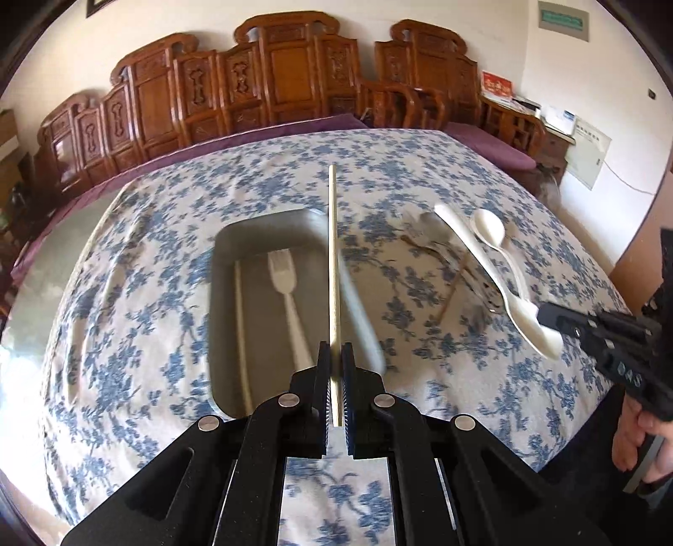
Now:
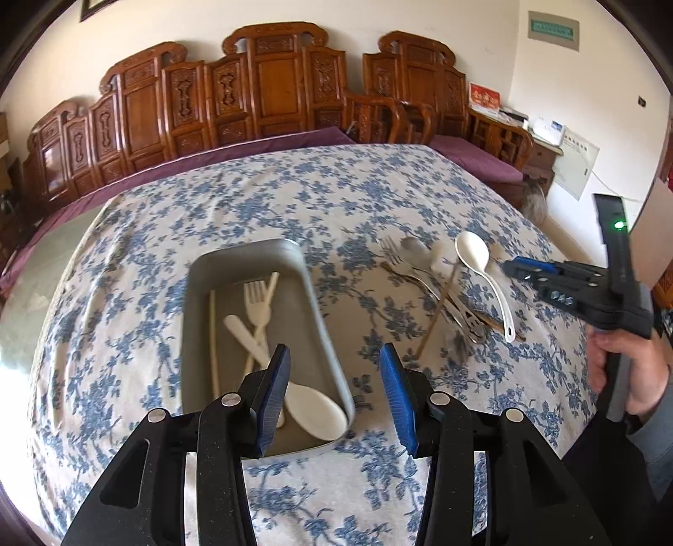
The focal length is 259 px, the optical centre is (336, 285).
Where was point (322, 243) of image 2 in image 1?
[344, 217]
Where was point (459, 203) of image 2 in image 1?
[474, 184]
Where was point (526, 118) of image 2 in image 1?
[538, 107]
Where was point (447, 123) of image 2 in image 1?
[460, 110]
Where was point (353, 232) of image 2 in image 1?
[373, 207]
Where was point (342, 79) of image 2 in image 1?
[355, 67]
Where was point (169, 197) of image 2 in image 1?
[188, 178]
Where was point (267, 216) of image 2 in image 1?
[288, 193]
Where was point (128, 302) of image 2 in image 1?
[149, 276]
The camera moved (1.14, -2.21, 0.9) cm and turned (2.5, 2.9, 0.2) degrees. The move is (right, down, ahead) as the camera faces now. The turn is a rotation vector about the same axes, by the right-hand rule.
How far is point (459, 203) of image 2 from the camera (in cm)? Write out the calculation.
Same point in image 1: (474, 184)
Lens distortion: too large to triangulate
Depth by eye ~ 45.9 cm
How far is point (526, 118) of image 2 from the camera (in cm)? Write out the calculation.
Same point in image 1: (538, 107)
Lens distortion: too large to triangulate
Depth by eye ~ 118.4 cm
